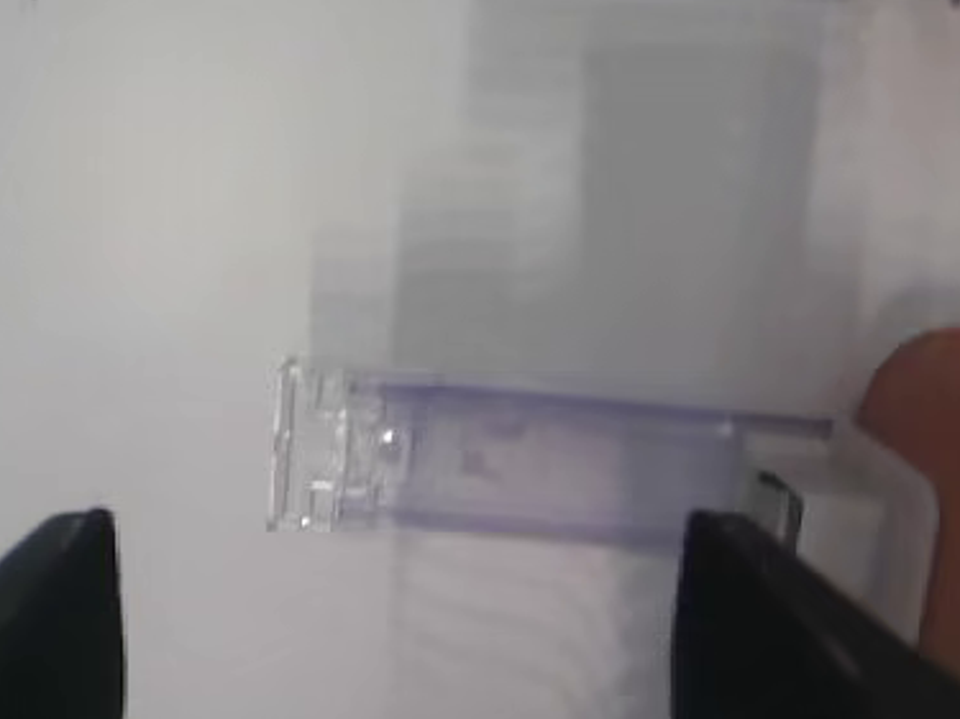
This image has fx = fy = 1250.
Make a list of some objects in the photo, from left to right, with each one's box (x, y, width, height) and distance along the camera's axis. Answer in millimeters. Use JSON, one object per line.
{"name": "clear plastic rail", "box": [269, 361, 560, 187], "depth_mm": 289}
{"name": "white plastic block", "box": [745, 425, 195, 220], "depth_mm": 246}

